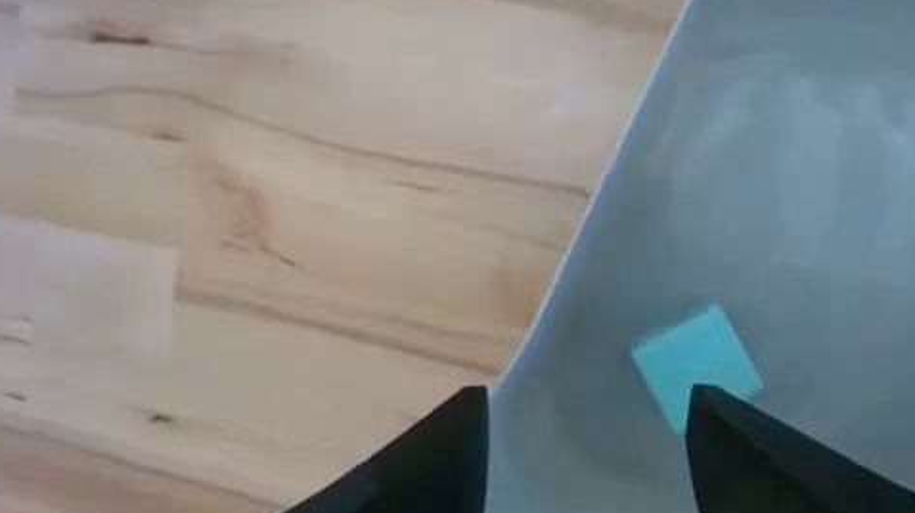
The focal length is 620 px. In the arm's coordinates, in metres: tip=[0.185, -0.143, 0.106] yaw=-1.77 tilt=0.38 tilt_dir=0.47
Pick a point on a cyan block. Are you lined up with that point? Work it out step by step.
Cyan block: at (691, 353)
Where the gripper would land: (639, 347)
Offset right in the picture ≈ 0.018 m
Offset up in the picture ≈ -0.002 m
Picture right, in the arm's axes = (cos(yaw), sin(yaw)) = (cos(-1.77), sin(-1.77)) = (-0.198, -0.980)
Picture up, in the arm's axes = (-sin(yaw), cos(yaw)) = (0.980, -0.198)
Move = offset right × picture right + offset up × picture up = 0.018 × (-0.198, -0.980) + (-0.002) × (0.980, -0.198) = (-0.006, -0.017) m
New position = tip + move = (0.185, -0.143) + (-0.006, -0.017) = (0.179, -0.160) m
Length of the move = √((-0.006)² + (-0.017)²) = 0.018 m
Lined up (within 0.02 m)? 0.018 < 0.02, so yes
